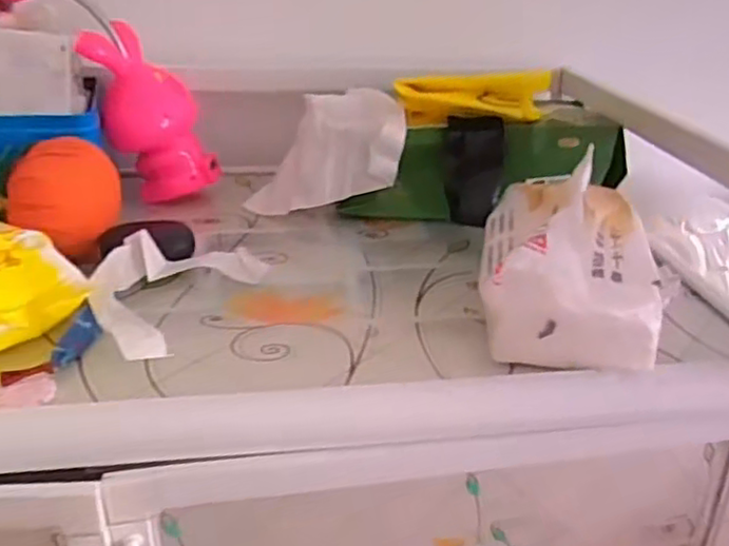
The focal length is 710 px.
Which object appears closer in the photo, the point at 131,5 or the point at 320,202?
the point at 320,202

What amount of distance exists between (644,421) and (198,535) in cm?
24.5

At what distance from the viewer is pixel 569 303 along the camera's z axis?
1.211ft

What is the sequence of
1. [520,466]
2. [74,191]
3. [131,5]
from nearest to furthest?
[520,466] → [74,191] → [131,5]

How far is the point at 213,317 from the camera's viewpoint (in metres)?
0.43

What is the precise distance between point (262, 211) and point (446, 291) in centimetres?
18.1

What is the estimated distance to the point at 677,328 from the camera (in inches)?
16.93

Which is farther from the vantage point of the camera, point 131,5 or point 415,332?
point 131,5

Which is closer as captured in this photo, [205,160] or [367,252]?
[367,252]

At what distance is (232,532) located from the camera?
0.36 meters

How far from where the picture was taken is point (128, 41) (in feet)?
1.85

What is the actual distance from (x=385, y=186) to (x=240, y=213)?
12.2 centimetres

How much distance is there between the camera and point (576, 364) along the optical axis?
378 millimetres

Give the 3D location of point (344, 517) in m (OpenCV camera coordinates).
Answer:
(-0.011, 0.130, 0.377)

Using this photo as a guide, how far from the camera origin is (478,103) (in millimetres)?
536

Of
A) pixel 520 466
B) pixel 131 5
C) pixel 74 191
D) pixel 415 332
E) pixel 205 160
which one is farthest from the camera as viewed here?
pixel 131 5

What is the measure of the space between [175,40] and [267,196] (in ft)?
4.31

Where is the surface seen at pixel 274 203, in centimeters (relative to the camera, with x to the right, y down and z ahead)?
(-7.1, -5.5, 56.5)

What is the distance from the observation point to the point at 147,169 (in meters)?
0.58

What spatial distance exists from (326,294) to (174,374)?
0.385 feet

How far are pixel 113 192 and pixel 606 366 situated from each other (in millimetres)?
338

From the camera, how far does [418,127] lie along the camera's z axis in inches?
21.69

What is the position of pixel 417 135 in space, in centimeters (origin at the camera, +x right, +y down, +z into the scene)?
(4.1, -10.7, 55.0)
